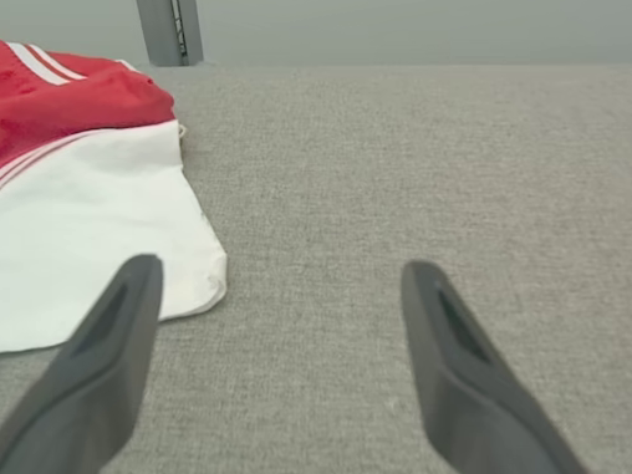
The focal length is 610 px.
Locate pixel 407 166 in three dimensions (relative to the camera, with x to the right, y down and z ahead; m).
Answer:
(0.040, -0.031, 0.273)

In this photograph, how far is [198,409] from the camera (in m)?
0.174

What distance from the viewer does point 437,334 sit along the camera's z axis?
0.089 metres

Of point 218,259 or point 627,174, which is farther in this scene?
point 627,174

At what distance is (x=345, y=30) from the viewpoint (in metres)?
0.648

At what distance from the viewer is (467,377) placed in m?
0.081

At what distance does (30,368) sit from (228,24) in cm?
54.1

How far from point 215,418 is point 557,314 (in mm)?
114

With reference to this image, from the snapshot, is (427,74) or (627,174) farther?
(427,74)

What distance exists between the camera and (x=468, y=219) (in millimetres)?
241

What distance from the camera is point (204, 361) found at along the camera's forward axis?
18.8cm

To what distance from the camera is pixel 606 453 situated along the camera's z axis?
164 mm

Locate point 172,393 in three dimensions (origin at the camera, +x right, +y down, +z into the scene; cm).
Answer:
(-4.3, 4.6, 17.8)

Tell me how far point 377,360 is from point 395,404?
0.016m

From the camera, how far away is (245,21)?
2.138ft

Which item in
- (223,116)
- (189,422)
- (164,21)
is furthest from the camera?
(164,21)

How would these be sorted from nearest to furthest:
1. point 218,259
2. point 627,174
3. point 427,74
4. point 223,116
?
1. point 218,259
2. point 627,174
3. point 223,116
4. point 427,74

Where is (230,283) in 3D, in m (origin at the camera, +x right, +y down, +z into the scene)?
(-0.030, 0.016, 0.214)

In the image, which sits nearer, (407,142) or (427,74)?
(407,142)

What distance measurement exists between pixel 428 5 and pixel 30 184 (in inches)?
19.37

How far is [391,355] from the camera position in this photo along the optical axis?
189 millimetres

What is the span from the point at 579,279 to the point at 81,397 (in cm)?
18.3

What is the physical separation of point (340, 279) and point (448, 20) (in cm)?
49.7
